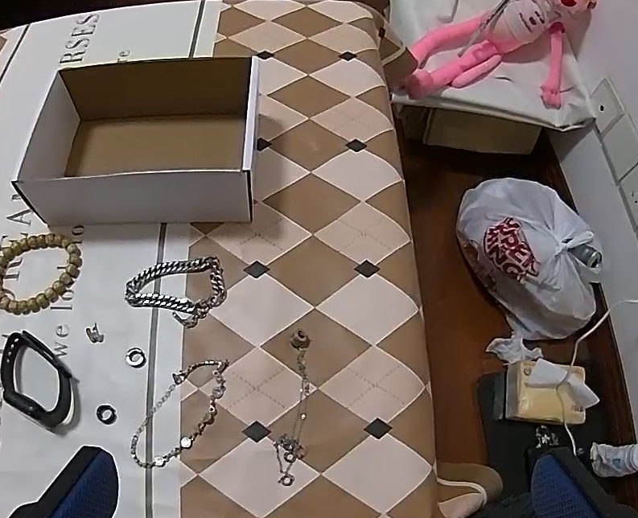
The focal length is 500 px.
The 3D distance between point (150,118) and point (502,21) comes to 70.3 cm.
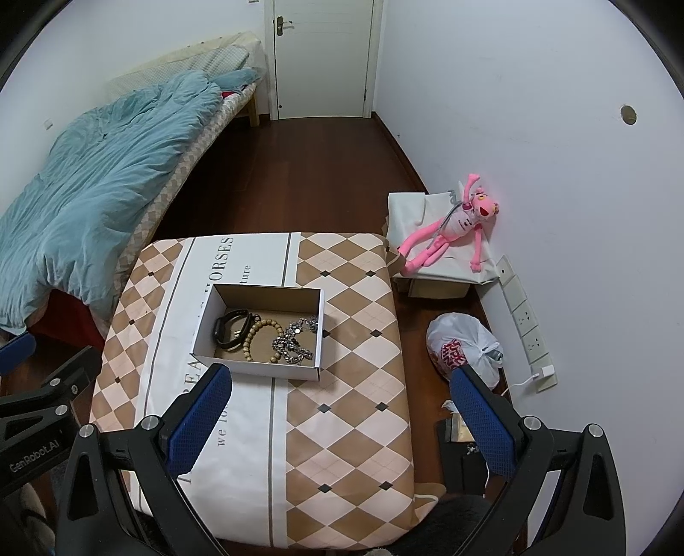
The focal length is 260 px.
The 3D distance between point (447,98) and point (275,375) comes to 122.0 cm.
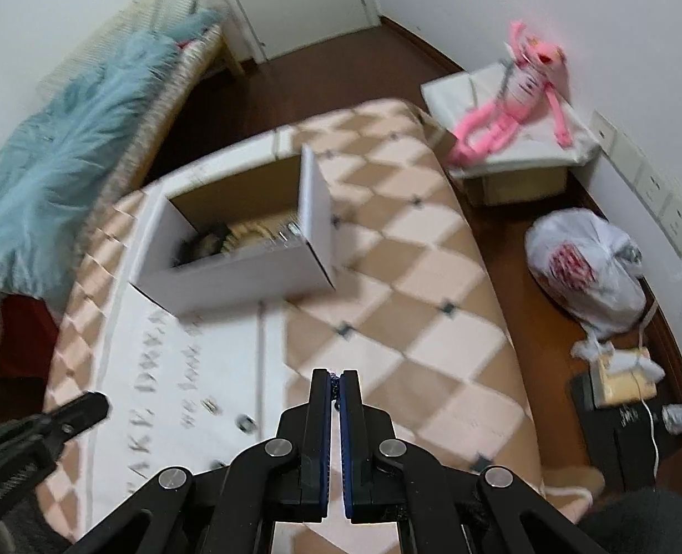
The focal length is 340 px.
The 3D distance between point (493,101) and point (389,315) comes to 75.7 cm.
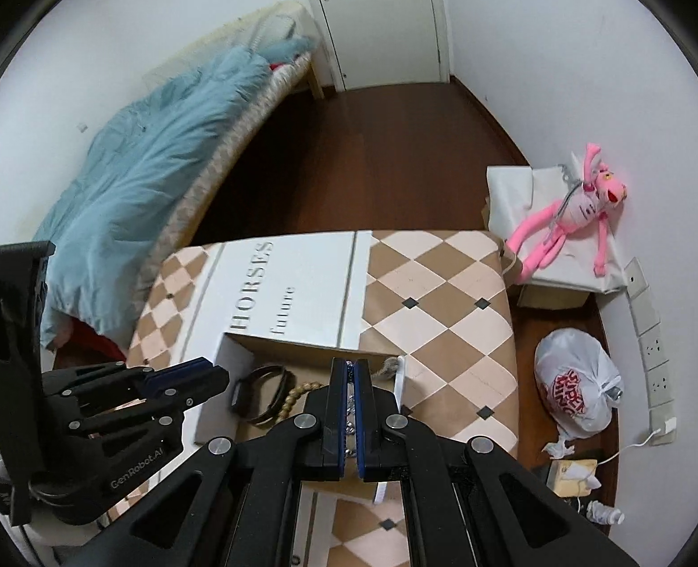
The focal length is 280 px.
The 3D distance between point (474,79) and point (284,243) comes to 173.1 cm.
